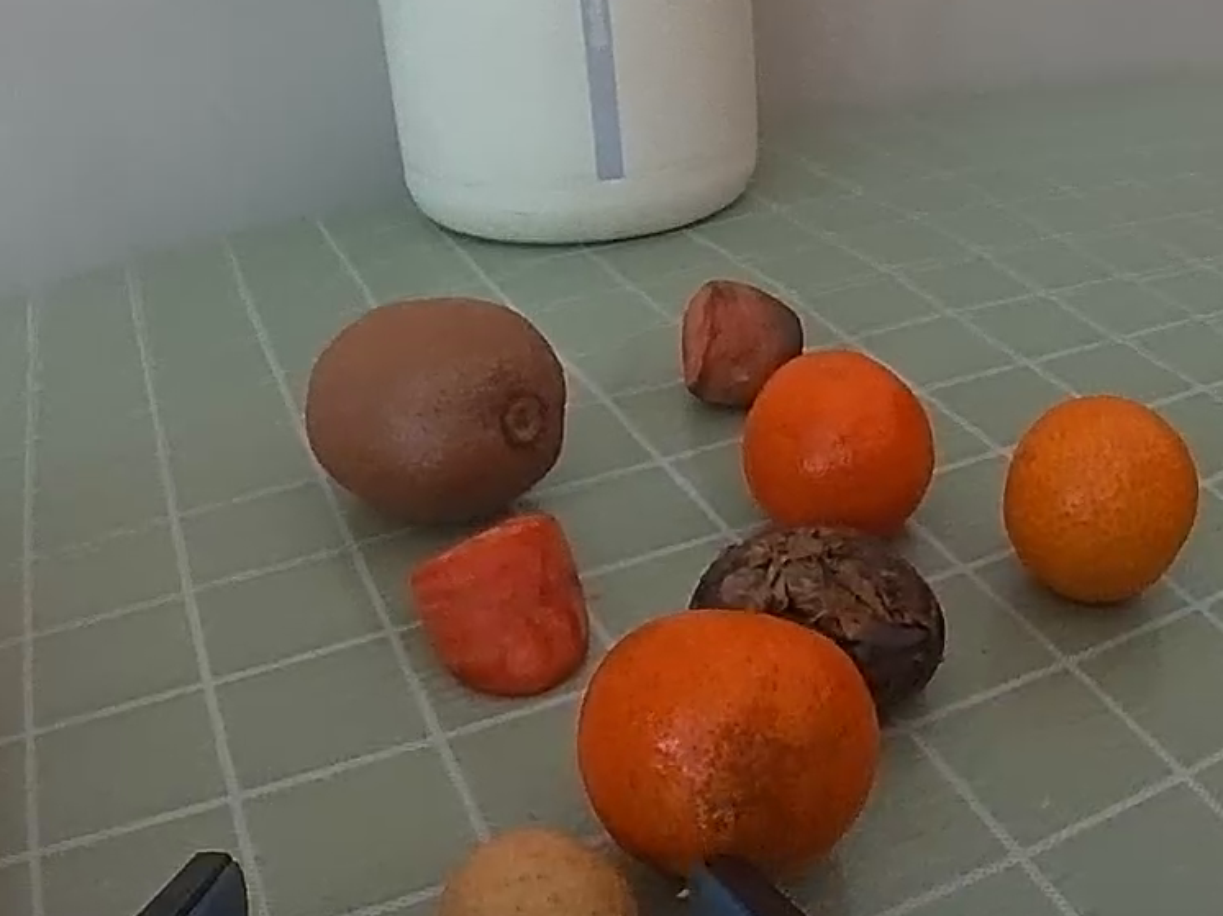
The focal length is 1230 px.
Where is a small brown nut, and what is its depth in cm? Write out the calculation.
Location: (736, 341)
Endpoints: (685, 386), (774, 294)
Span in the image = sqrt((774 - 685)**2 + (386 - 294)**2) = 128 px
Real span ~ 3.0 cm
Distance from the camera = focal length * real span / span in the image = 1230 * 3.0 / 128 = 28.8 cm
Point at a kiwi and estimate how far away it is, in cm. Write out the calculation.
Location: (438, 410)
Endpoints: (300, 412), (564, 412)
Span in the image = 564 - 300 = 264 px
Real span ~ 5.5 cm
Distance from the camera = focal length * real span / span in the image = 1230 * 5.5 / 264 = 25.6 cm
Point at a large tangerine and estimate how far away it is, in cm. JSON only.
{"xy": [728, 743], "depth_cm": 15.1}
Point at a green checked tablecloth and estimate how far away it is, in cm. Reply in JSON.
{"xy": [1209, 767], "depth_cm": 17.5}
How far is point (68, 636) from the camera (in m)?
0.247
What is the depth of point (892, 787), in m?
0.185
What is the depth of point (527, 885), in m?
0.152
